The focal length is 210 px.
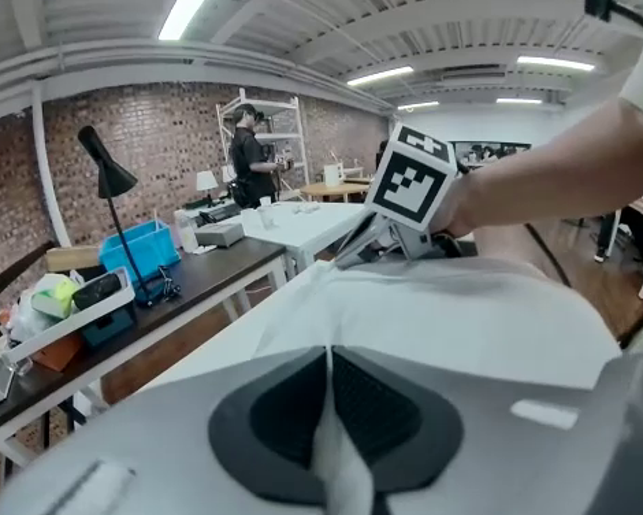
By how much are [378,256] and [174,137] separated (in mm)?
2901

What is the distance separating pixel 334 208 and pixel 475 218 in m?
0.986

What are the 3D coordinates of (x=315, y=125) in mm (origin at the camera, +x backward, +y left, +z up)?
(-3747, 125, 2677)

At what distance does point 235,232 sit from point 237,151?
129.5 cm

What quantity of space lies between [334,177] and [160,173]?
2022mm

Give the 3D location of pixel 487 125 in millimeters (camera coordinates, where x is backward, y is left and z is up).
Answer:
(-4179, -4617, 3608)

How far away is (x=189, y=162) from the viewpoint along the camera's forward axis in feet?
7.190

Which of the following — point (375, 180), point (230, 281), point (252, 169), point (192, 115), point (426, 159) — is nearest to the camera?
point (426, 159)

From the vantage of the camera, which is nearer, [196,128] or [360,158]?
[196,128]

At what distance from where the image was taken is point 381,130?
599.1 centimetres

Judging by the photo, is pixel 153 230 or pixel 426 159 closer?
pixel 426 159

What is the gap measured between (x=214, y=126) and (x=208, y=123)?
85mm

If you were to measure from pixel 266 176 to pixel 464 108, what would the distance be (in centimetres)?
608.6

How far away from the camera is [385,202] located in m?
0.180

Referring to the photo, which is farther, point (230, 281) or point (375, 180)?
point (230, 281)

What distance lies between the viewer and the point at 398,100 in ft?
16.155

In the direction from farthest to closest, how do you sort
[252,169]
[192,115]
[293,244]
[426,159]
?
[192,115], [252,169], [293,244], [426,159]

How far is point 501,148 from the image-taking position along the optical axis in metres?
4.269

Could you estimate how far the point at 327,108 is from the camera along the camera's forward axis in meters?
3.944

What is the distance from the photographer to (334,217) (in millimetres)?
998

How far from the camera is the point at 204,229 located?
878mm

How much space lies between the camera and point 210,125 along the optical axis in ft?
7.416

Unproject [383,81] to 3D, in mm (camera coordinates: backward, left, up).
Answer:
(-3985, -1528, 4281)
